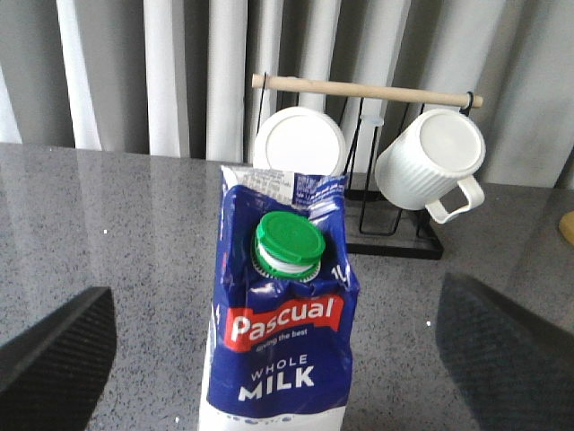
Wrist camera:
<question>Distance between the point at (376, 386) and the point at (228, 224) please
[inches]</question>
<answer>9 inches.</answer>
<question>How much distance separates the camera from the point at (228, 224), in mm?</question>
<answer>197 millimeters.</answer>
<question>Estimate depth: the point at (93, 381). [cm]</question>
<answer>10 centimeters.</answer>
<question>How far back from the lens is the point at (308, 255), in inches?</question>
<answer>7 inches.</answer>
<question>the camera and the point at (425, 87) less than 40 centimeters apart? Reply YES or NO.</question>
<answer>NO.</answer>
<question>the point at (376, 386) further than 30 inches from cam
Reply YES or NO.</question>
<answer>NO.</answer>
